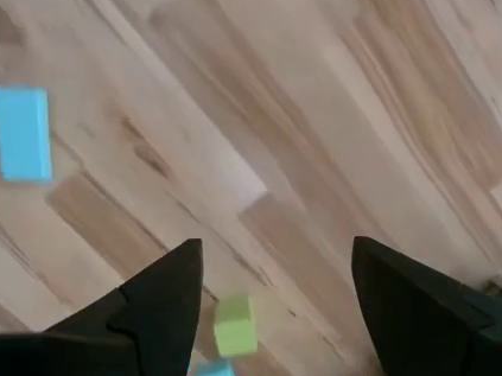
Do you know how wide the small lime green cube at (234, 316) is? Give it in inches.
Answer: 1.2 inches or so.
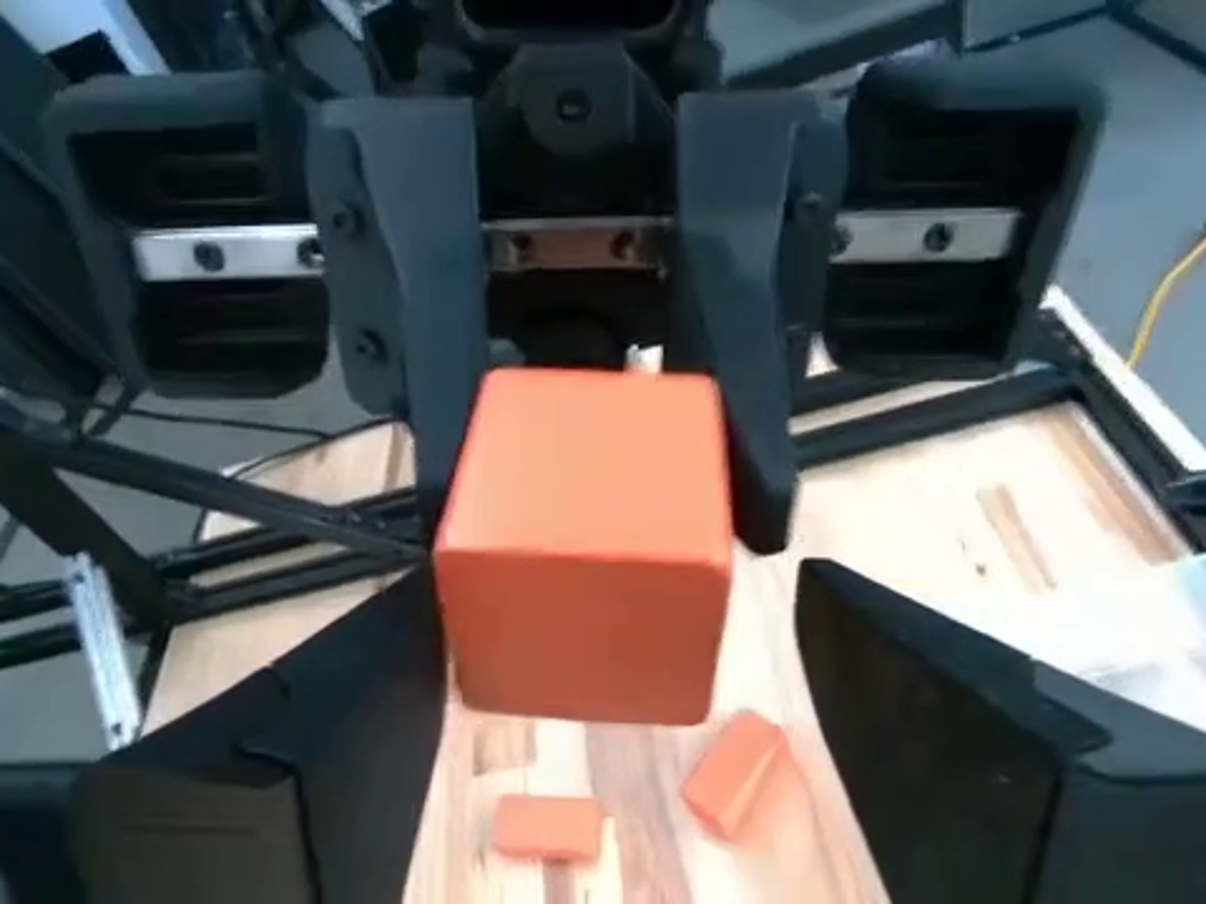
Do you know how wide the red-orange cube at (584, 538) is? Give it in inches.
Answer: 1.2 inches or so.
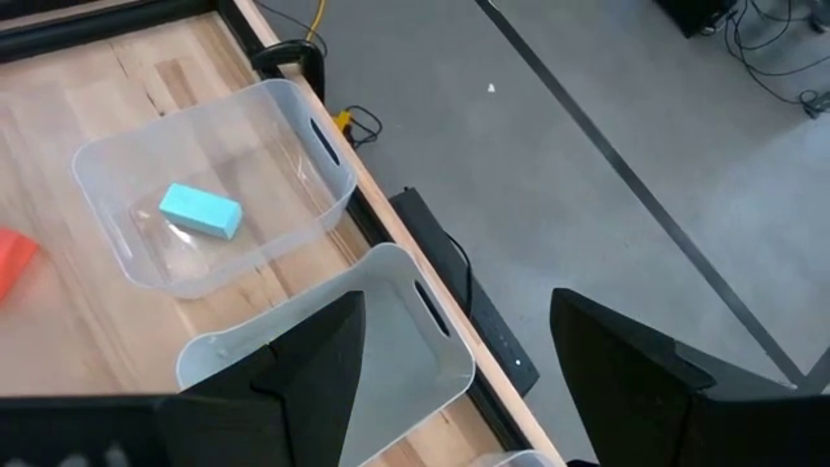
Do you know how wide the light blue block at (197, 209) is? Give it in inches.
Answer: 1.5 inches or so.
